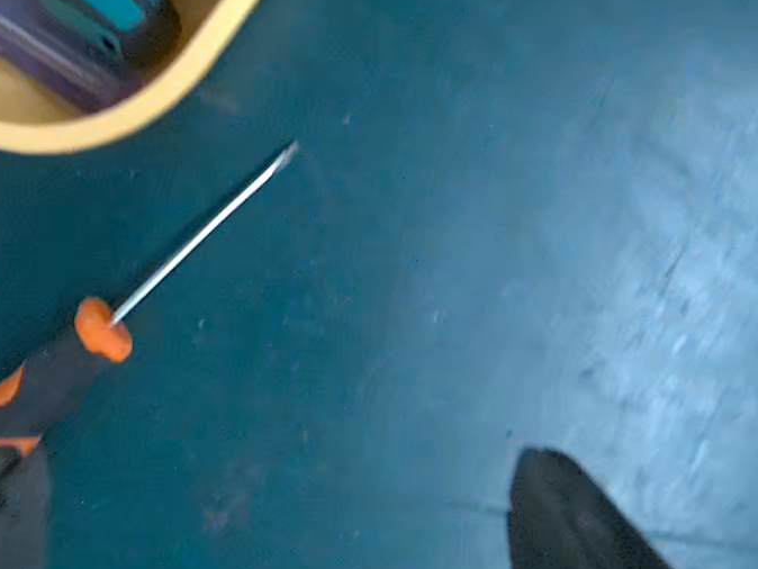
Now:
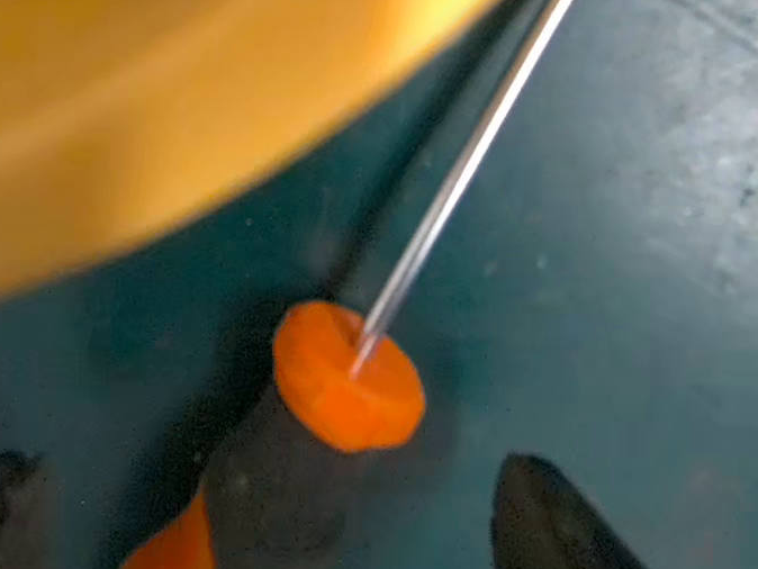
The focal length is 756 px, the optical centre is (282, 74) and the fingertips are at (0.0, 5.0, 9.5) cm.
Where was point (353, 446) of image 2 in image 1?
[100, 353]
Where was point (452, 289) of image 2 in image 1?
[154, 314]
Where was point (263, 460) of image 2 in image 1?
[58, 350]
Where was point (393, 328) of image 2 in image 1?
[125, 319]
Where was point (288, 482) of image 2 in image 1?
[66, 359]
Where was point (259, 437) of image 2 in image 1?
[59, 342]
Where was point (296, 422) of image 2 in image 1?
[78, 339]
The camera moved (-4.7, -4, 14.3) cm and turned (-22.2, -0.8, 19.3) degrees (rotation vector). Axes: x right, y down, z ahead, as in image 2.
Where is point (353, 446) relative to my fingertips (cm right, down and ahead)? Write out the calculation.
In image 1: (100, 353)
Lens distortion: small
With the camera's turn undone = (100, 353) rotated by (22.2, 0.8, -19.3) degrees = (172, 92)
Disparity in y = 92 - 446 = -354 px
Pixels from centre = 92 - 74 = 18 px
Depth = (focal length * move down - pixels from centre * move ahead) / disparity = (756 * (-4) - 18 * 14.3) / (-354) = (-3024 - 257.4) / (-354) = -3281.4 / (-354) = 9.3 cm
Right of the camera ≈ 0.9 cm
Down from the camera ≈ 4.3 cm
Offset = (right, down, depth) - fingertips = (0.9, 4.3, 9.3) - (0.0, 5.0, 9.5) = (0.9, -0.7, -0.2) cm
Is that point where the fingertips would close? yes
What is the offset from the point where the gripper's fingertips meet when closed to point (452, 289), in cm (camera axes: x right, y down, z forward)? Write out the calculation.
In image 1: (154, 314)
Lens distortion: small, but non-square pixels can throw off triangulation
Depth by eye ≈ 10.1 cm
Right of the camera ≈ 2.3 cm
Down from the camera ≈ 2.7 cm
Offset = (right, down, depth) - fingertips = (2.3, 2.7, 10.1) - (0.0, 5.0, 9.5) = (2.3, -2.3, 0.6) cm
Is that point where the fingertips would close? no
